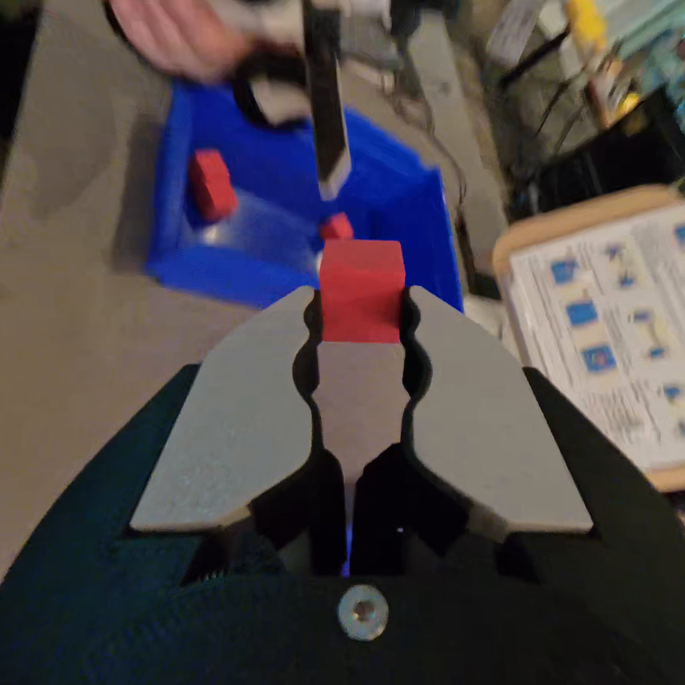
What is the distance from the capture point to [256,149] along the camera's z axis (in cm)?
45.4

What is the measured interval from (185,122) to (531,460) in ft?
1.275

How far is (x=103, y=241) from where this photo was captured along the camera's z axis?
337 mm

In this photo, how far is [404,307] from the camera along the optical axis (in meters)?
0.123

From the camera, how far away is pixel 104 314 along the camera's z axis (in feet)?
1.059

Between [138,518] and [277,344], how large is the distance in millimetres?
46

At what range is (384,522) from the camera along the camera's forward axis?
39.5cm

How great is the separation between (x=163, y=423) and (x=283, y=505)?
2.9 cm

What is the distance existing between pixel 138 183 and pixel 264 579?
0.393 metres

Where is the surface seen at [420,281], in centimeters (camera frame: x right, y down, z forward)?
(9.3, -7.3, 49.0)

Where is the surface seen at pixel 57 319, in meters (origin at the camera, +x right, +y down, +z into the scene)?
(-0.197, -0.017, 0.304)

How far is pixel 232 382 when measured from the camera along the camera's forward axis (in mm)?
91

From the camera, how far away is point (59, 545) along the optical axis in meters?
0.064

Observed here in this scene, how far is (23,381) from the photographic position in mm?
283

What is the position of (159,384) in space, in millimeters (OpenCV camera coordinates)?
(-139, 31, 332)

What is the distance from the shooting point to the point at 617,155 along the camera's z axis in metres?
1.865

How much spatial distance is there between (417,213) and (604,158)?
1961 millimetres
